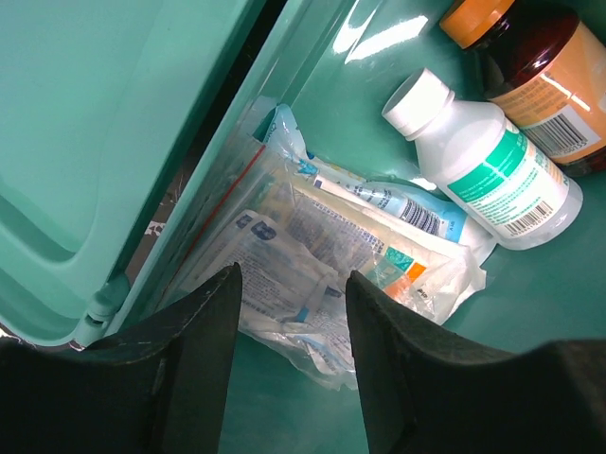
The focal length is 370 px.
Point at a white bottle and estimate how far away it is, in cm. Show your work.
Location: (478, 158)
Opposite edges: (402, 84), (556, 236)
Span in the image = √((556 − 402)² + (236 − 84)²) = 216 px
True span ≈ 10.2 cm
Distance from the camera = focal length × true span / span in the image = 370 × 10.2 / 216 = 17.5 cm
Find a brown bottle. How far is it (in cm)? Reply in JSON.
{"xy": [542, 59], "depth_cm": 14.8}
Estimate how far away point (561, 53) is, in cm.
14.6
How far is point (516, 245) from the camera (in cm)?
18.5
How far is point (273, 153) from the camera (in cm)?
16.7
